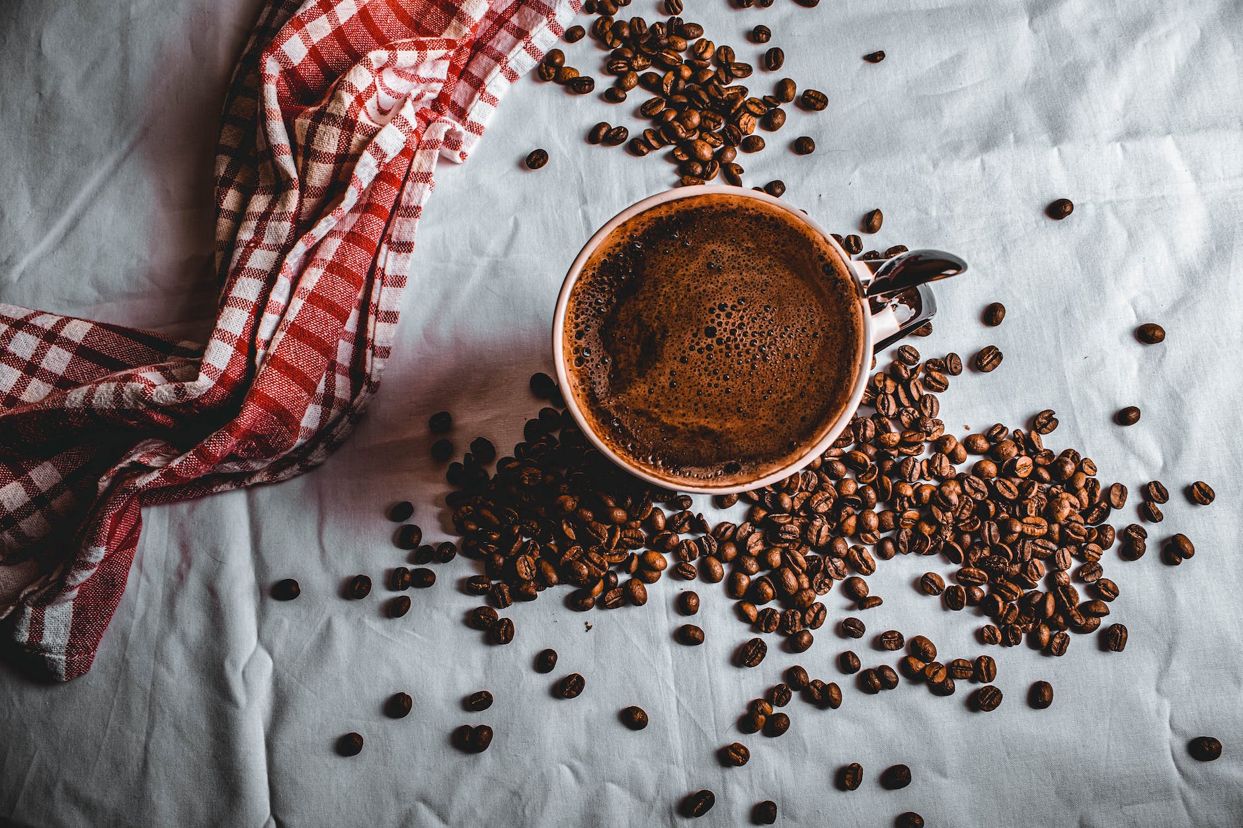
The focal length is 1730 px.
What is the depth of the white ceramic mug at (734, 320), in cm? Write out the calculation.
Edge pixels: (567, 273), (964, 271)
Physical span ≈ 13.3 cm
Span in the image = √((964 − 567)² + (273 − 271)²) = 397 px
Depth = focal length × physical span ÷ span in the image = 1730 × 13.3 ÷ 397 = 58.0 cm
